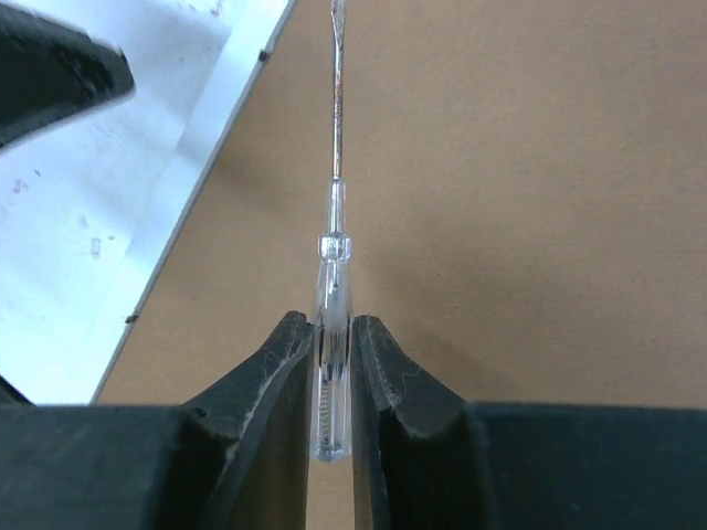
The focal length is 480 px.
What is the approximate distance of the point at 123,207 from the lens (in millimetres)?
254

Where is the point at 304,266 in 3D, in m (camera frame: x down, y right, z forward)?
(0.001, -0.022, 0.216)

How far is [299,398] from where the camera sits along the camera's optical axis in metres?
0.091

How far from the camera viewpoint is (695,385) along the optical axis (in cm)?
18.6

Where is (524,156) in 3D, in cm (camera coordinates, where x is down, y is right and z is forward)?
(-4.3, 6.8, 19.1)

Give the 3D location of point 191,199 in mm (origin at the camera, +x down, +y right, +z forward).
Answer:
(-31, -76, 222)

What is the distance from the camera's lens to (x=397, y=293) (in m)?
0.208

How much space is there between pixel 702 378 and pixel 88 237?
29.6cm

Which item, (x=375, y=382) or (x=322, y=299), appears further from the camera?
(x=322, y=299)

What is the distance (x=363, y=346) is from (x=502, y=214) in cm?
10.9

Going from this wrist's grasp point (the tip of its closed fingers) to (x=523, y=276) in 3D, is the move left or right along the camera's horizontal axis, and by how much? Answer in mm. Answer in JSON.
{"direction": "right", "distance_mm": 75}

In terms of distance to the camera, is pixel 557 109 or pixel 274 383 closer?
pixel 274 383

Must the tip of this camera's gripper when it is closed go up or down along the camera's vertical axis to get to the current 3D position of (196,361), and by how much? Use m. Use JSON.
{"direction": "down", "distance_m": 0.030}

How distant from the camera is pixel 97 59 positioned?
0.344ft

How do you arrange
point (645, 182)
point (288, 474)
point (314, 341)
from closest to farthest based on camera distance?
point (288, 474) < point (314, 341) < point (645, 182)

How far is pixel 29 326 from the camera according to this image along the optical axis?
0.275 metres

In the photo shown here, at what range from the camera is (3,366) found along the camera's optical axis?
0.282 meters

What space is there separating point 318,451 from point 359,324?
3.7cm

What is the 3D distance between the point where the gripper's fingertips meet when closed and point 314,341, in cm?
2.2

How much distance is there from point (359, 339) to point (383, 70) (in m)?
0.129

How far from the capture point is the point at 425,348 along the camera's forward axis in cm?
20.8

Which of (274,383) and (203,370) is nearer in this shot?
(274,383)

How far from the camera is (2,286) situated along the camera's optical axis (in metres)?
0.276

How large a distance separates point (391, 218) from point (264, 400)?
0.448ft

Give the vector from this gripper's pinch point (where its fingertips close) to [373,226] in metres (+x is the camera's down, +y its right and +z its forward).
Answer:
(-0.034, 0.015, 0.058)

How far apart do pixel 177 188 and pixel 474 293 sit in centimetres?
14.2

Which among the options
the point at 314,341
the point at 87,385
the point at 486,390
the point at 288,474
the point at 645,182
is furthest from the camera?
the point at 87,385
